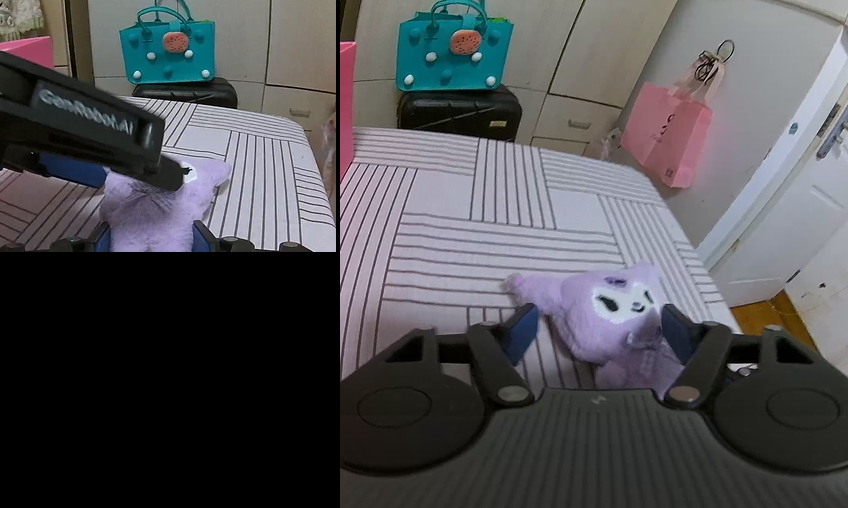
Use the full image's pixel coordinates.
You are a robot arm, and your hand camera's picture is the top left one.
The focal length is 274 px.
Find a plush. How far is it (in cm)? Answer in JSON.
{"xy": [152, 228], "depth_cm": 15.1}
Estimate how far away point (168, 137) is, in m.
0.30
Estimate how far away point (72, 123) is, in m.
0.08
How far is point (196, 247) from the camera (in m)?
0.13
